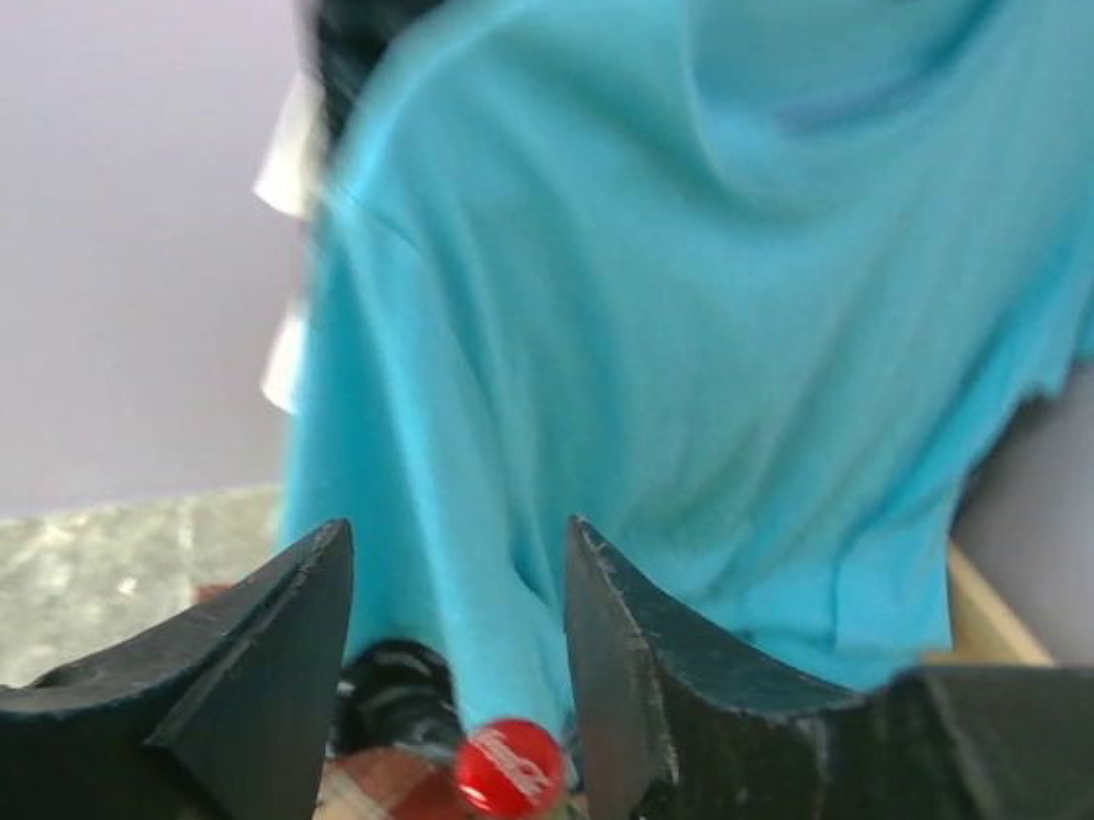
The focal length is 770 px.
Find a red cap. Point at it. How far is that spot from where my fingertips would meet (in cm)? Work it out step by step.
Where the fingertips would meet: pixel (453, 539), depth ≈ 14.9 cm
Red cap: pixel (508, 769), depth ≈ 18.9 cm
Forward = object depth - fingertip depth = 18.9 - 14.9 = 4.0 cm
Right of the fingertips ≈ 1.2 cm
Down from the fingertips ≈ 6.2 cm
Total distance = sqrt(forward^2 + right^2 + down^2) = sqrt(4.0^2 + 1.2^2 + 6.2^2) = 7.5 cm
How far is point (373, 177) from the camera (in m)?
0.180
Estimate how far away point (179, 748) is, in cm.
6.8
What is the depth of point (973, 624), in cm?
46.8
